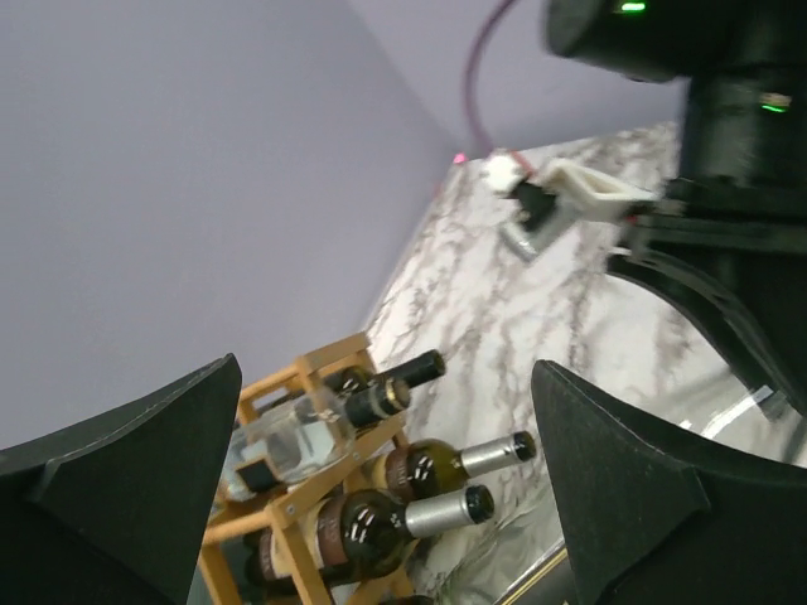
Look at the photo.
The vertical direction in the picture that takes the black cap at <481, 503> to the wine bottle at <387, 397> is up.
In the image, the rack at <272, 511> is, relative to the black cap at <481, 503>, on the left.
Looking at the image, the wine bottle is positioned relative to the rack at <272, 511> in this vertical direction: up.
